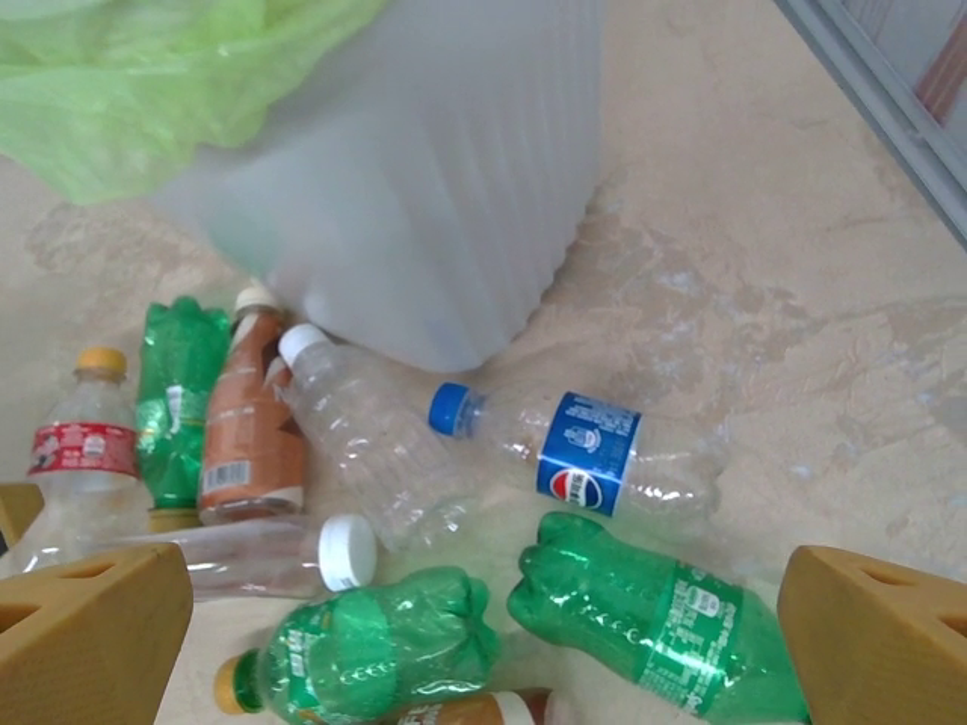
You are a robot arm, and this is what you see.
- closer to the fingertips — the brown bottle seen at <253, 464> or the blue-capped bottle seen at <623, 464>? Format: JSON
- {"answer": "blue-capped bottle"}
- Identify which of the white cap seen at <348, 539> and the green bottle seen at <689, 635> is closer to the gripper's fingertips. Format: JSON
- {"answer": "green bottle"}
